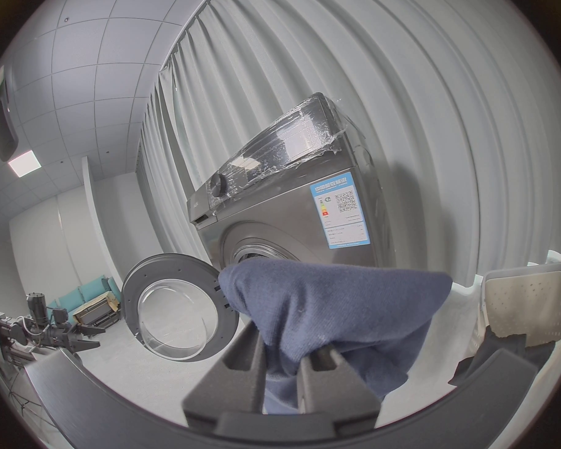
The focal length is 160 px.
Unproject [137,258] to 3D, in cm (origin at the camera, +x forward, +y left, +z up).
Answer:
(303.6, 349.8, -82.3)

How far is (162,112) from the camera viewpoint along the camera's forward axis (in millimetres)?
1262

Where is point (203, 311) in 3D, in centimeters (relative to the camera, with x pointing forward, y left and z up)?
(49.7, 27.9, -31.4)

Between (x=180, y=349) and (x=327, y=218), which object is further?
(x=180, y=349)

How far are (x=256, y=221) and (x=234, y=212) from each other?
7.2cm

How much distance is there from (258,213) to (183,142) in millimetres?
1560

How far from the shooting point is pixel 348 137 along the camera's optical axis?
0.693 ft

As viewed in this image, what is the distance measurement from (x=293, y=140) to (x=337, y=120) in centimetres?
7.3

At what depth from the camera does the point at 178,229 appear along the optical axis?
189.4 cm

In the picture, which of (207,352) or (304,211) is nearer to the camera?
(304,211)

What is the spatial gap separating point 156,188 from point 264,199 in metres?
2.57

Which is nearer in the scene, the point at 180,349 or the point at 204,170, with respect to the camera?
the point at 180,349

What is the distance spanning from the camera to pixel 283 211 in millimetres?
296

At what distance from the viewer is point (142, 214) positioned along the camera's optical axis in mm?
3317

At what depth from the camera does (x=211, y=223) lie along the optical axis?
482 mm

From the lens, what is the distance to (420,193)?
53.6 centimetres

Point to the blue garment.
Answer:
(332, 310)

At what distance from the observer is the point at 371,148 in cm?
62.8
